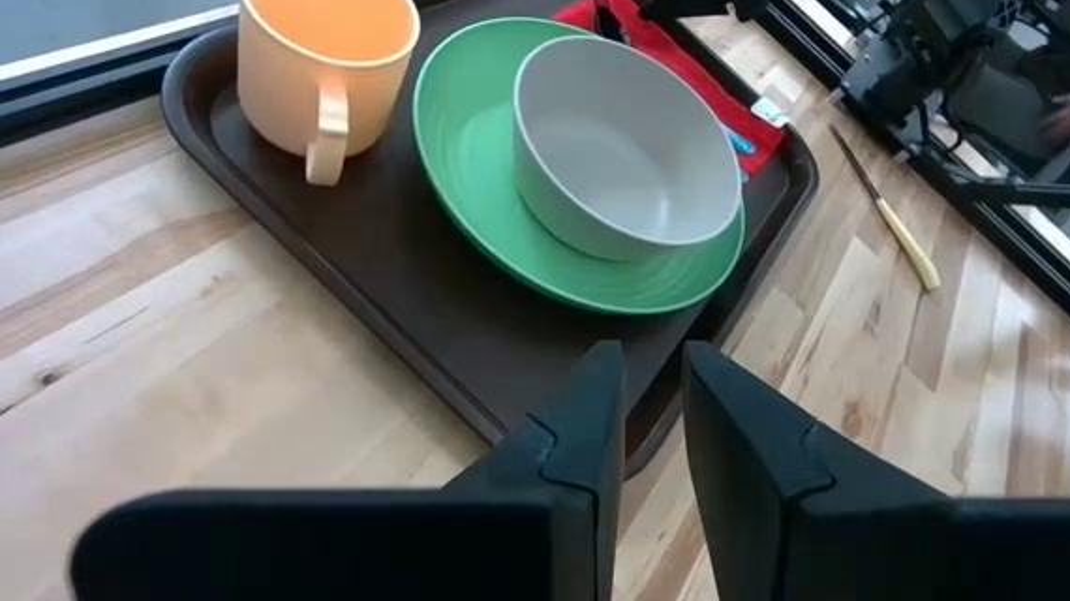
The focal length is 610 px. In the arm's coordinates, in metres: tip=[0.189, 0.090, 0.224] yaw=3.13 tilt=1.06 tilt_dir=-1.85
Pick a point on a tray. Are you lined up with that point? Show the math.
Tray: at (376, 282)
Spot straight below the gripper: (407, 591)
Error right in the picture ~ -0.050 m
Error up in the picture ~ 0.150 m
Picture right, in the arm's axes = (cos(yaw), sin(yaw)) = (cos(3.13), sin(3.13)) = (-1.000, 0.012)
Picture up, in the arm's axes = (-sin(yaw), cos(yaw)) = (-0.012, -1.000)
Move = error right * picture right + error up * picture up = -0.050 * (-1.000, 0.012) + 0.150 * (-0.012, -1.000) = (0.048, -0.151) m
New position = tip + move = (0.189, 0.090) + (0.048, -0.151) = (0.237, -0.061) m
Length of the move = sqrt(0.048**2 + (-0.151)**2) = 0.158 m
Lined up (within 0.02 m)? 0.158 >= 0.02, so no
